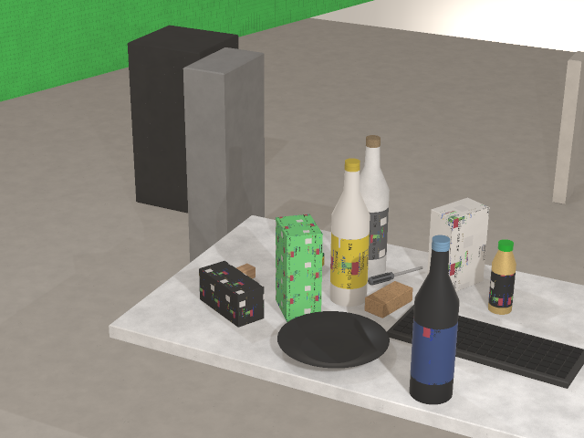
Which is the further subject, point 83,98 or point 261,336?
point 83,98

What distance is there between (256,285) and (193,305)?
0.156 m

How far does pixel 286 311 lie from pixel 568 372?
1.808 feet

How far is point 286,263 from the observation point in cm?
215.9

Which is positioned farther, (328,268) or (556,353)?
(328,268)

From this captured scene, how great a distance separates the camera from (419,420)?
194.9 cm

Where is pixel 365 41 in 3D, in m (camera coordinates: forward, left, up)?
(6.560, -0.429, 1.036)

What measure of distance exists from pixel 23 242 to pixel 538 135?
2.395 metres

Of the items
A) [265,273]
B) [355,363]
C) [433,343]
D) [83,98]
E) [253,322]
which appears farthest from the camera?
[83,98]

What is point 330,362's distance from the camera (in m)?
2.069

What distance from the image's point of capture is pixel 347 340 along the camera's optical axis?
214.1cm

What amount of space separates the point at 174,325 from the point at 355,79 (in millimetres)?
3837

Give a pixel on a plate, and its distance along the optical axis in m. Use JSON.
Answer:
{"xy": [333, 339], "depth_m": 2.144}

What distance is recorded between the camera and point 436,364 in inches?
75.55

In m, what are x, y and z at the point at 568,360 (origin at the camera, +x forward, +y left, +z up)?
(2.055, -0.505, -0.260)

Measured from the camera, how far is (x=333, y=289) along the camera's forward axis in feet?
7.466

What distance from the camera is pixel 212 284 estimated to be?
7.334ft

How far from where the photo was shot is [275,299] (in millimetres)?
2297
